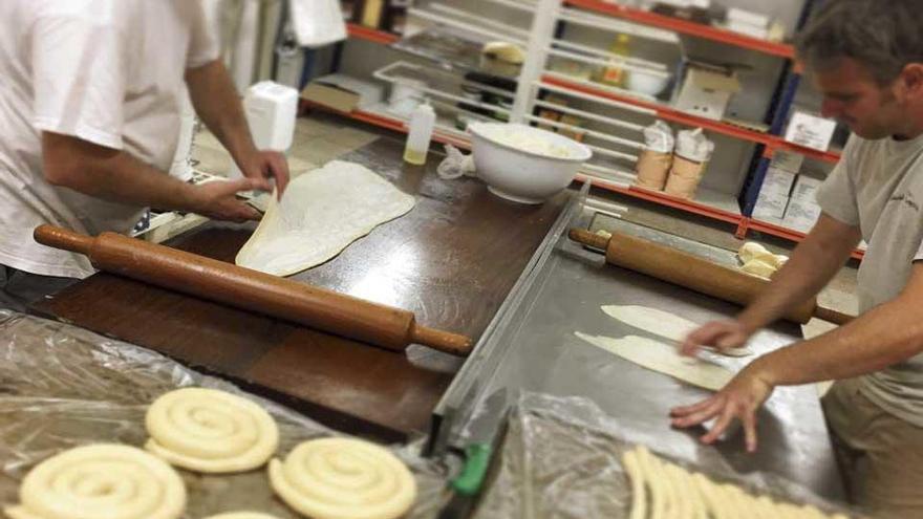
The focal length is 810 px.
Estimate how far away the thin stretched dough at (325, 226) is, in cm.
174.5
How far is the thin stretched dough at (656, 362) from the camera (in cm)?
148.6
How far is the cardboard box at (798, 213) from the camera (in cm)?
441.8
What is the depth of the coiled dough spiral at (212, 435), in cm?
94.8
